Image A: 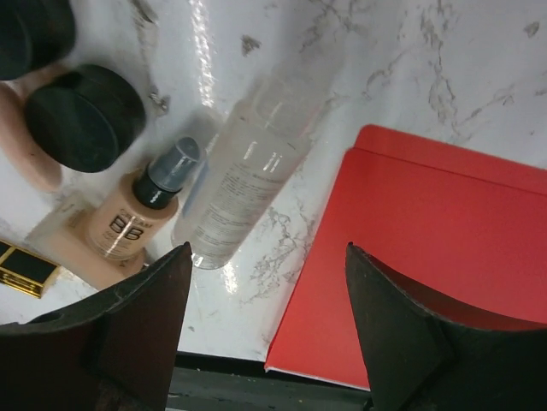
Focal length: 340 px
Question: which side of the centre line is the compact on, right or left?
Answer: Left

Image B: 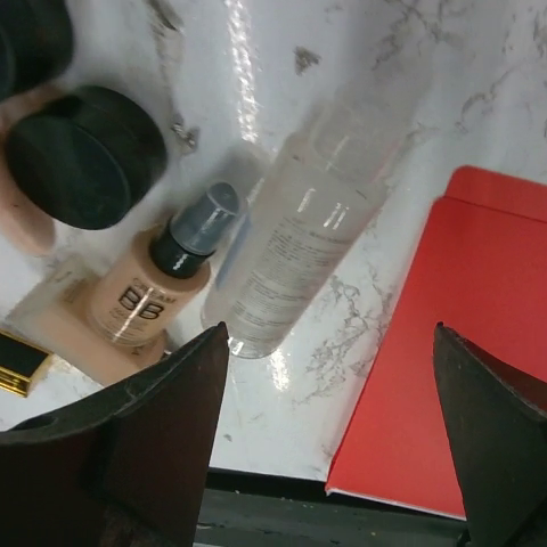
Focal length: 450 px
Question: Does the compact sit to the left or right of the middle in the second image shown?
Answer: Left

